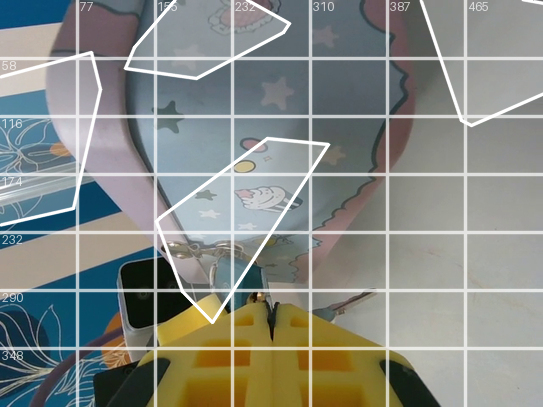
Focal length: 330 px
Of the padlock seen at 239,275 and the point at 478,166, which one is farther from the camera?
point at 478,166

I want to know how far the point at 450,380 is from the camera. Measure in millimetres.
195

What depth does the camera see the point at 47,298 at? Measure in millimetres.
704

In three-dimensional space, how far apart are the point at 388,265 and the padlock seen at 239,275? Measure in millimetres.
135

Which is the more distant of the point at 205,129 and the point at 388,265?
point at 388,265

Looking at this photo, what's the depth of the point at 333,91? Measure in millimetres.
70

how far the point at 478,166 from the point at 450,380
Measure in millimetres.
134

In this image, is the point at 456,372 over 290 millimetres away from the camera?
no

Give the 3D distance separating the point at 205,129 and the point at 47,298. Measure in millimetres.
810

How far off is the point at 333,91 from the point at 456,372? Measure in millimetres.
193

